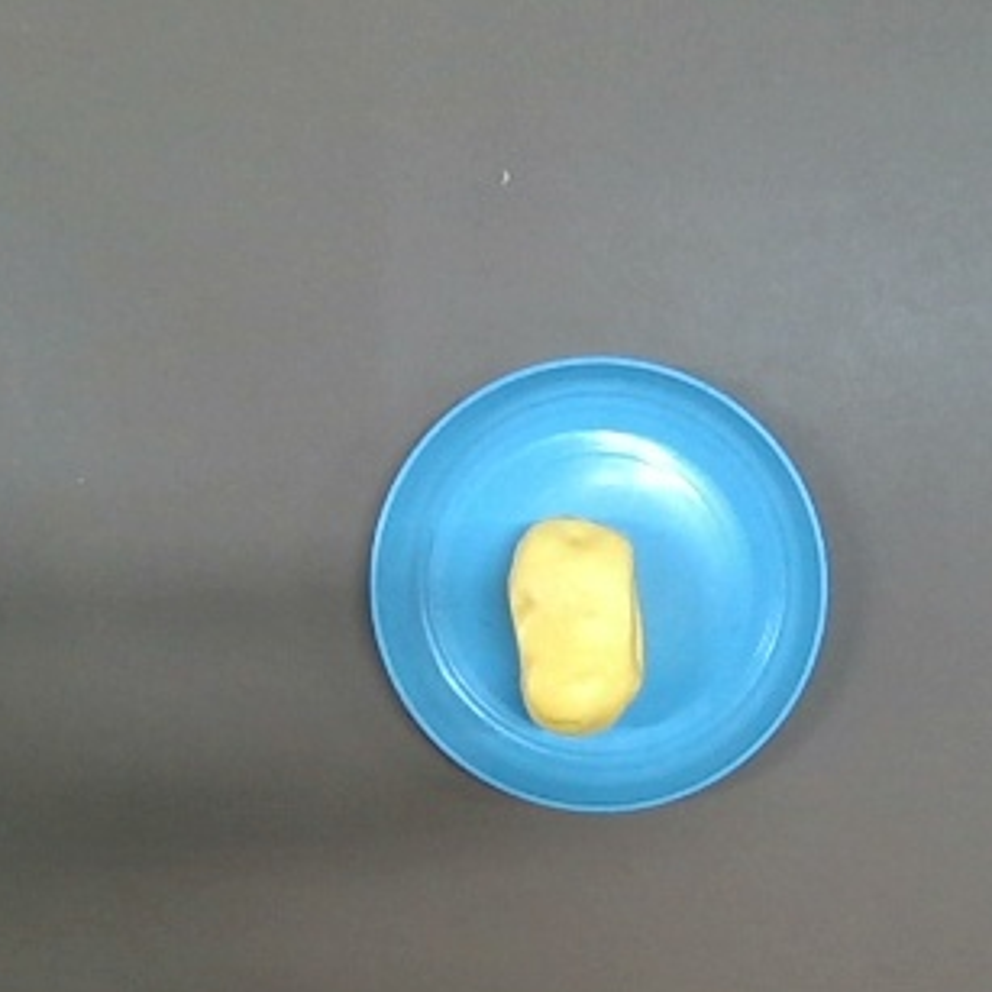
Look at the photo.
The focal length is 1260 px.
I need the width of the plate. 19.8 cm
